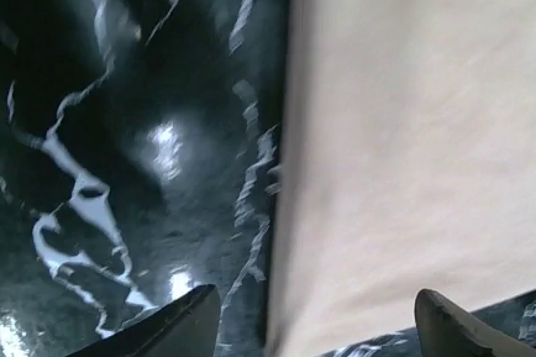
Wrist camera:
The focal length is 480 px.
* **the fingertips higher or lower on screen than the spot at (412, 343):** higher
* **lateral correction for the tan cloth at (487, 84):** right
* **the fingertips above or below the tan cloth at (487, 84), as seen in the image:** below
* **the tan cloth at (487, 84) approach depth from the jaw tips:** 0.09 metres
